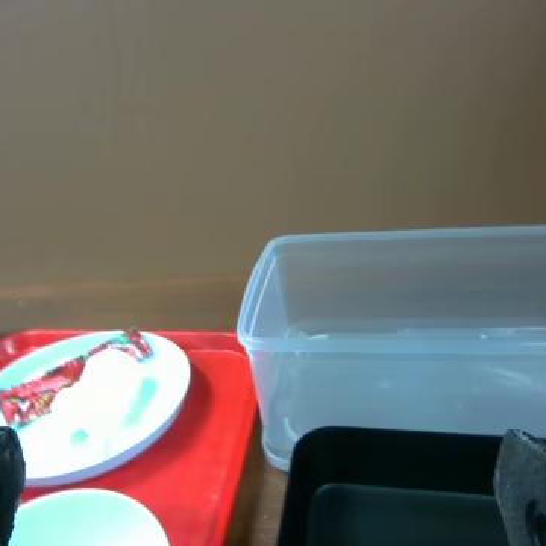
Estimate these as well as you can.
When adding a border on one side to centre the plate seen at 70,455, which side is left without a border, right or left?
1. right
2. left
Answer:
1
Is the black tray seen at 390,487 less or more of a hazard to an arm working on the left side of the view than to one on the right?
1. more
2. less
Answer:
2
